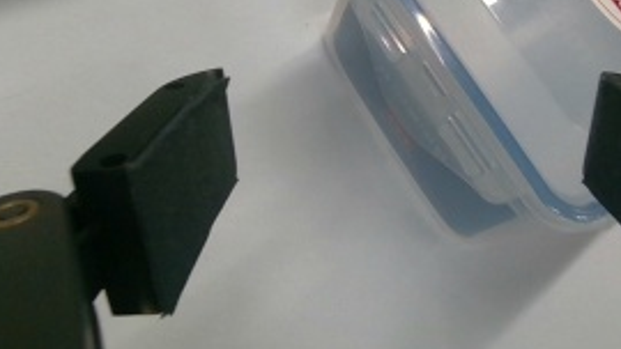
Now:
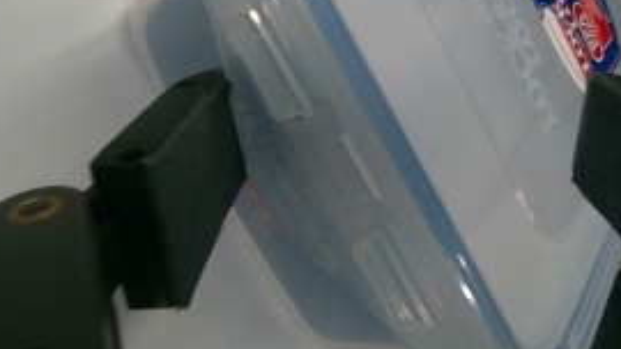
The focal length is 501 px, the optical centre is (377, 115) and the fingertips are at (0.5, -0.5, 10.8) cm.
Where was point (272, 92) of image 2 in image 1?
[392, 53]
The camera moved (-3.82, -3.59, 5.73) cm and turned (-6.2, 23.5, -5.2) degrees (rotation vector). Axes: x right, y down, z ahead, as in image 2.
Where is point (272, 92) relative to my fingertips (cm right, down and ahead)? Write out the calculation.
Same point in image 1: (392, 53)
Lens distortion: small
Without the rotation = (392, 53) rotated by (6.2, -23.5, 5.2) degrees = (184, -19)
Disparity in y = -19 - 92 = -111 px
Pixels from centre = -19 - 115 = -134 px
Depth = (focal length · move down - pixels from centre · move ahead) / disparity = (501 · (-3.59) - (-134) · 5.73) / (-111) = (-1798.59 - (-767.82)) / (-111) = -1030.77 / (-111) = 9.3 cm
Right of the camera = (x - centre x) · depth / focal length = (272 - 377) · 9.3 / 501 = -1.9 cm
Down from the camera = (y - centre y) · depth / focal length = (92 - 115) · 9.3 / 501 = -0.4 cm
From the fingertips = (right, down, depth) - fingertips = (-1.9, -0.4, 9.3) - (0.5, -0.5, 10.8) = (-2.4, 0.1, -1.5) cm
If I closed now, would that point be between the fingertips? maybe
